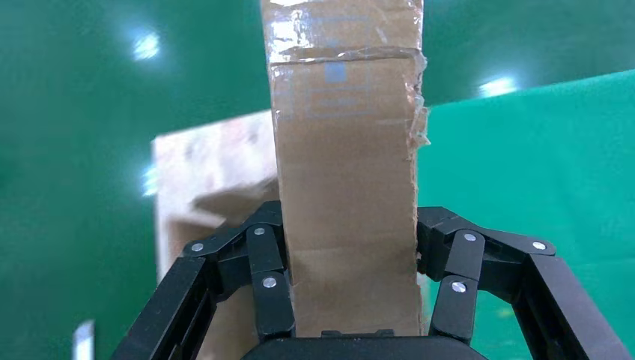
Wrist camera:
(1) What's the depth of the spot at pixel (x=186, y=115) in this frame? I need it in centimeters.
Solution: 63.5 centimeters
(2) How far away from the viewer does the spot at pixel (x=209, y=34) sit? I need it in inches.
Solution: 25.7 inches
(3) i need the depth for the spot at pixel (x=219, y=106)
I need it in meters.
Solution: 0.630 meters
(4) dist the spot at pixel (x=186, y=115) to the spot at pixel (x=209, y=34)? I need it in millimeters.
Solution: 173 millimeters
